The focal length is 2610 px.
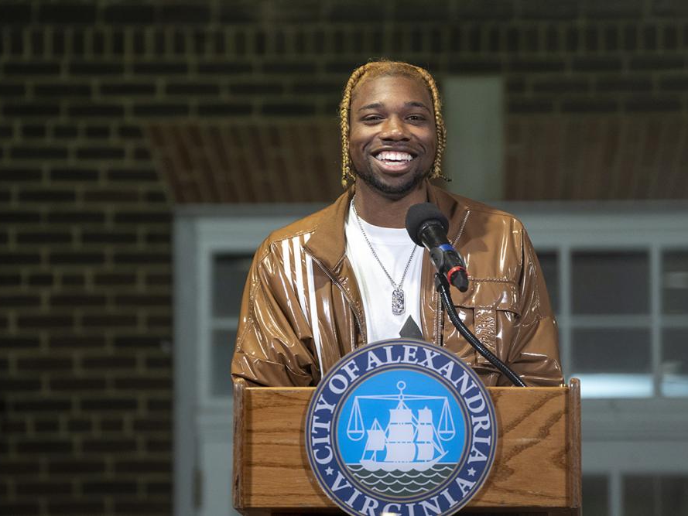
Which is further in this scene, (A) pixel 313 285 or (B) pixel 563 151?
(B) pixel 563 151

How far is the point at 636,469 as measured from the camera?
1080cm

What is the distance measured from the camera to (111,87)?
10.9 metres

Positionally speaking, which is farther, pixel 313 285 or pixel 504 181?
pixel 504 181

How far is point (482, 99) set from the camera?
1069 centimetres

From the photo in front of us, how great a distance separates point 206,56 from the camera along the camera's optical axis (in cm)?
1085

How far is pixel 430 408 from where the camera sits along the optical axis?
433 cm

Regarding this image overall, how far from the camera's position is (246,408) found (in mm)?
4368

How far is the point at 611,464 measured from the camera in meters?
10.8

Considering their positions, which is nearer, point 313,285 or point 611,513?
point 313,285

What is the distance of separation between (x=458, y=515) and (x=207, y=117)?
6387 mm

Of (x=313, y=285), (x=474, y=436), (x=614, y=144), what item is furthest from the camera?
(x=614, y=144)

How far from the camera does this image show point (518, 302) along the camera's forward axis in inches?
204

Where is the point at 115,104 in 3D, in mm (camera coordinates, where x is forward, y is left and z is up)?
(10878, 953, 643)

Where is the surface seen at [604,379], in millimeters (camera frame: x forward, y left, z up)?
(10919, -1093, -509)

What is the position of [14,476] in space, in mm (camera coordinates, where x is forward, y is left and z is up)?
(10793, 1365, -904)

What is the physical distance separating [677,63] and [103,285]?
8.34ft

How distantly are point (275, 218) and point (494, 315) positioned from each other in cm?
596

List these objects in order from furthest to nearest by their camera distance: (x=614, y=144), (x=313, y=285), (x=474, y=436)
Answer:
(x=614, y=144) → (x=313, y=285) → (x=474, y=436)

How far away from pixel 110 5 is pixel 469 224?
19.0 feet

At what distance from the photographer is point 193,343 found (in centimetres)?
1096

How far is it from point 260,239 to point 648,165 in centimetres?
170

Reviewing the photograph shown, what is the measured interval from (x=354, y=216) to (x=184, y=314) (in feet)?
18.1
